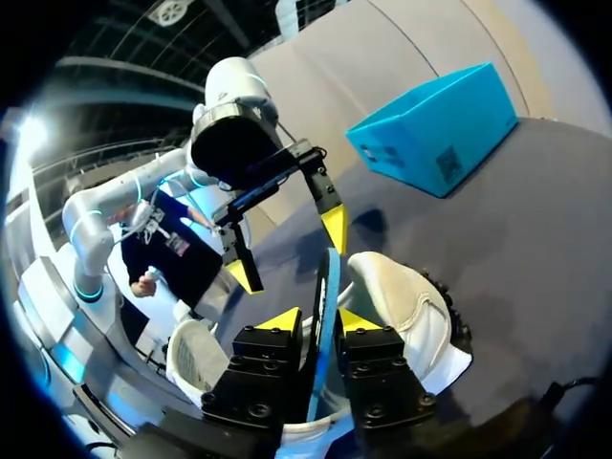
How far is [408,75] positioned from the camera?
118.7 cm

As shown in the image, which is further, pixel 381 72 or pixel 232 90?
pixel 381 72

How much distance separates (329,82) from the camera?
1347 mm

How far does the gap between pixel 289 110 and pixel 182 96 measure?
495.3 cm

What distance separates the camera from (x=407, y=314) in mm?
82

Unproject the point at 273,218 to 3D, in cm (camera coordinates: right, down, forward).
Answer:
(-46.4, -16.9, 200.6)

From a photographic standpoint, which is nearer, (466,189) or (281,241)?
(466,189)

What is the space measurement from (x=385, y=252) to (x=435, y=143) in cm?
17.7

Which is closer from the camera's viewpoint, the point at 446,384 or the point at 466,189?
the point at 446,384

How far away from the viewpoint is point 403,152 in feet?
0.95

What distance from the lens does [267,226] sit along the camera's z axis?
2.06 meters

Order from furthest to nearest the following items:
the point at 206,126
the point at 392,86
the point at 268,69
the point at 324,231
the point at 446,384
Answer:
the point at 392,86, the point at 268,69, the point at 324,231, the point at 206,126, the point at 446,384

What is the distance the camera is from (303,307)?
1.038 ft

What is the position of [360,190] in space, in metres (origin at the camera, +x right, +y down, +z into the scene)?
(0.111, -0.119, 0.526)

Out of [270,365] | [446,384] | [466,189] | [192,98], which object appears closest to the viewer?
[270,365]

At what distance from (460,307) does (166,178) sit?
2.469 feet

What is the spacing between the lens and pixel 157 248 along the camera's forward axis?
2.472 feet

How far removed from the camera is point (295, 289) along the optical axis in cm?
38.0

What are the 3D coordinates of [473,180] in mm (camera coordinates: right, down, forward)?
(240, -86, 238)

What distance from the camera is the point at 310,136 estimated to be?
146.4 centimetres

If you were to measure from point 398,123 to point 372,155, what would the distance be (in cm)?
23.4

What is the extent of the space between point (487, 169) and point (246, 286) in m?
0.37

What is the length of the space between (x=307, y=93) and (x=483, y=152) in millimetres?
1544
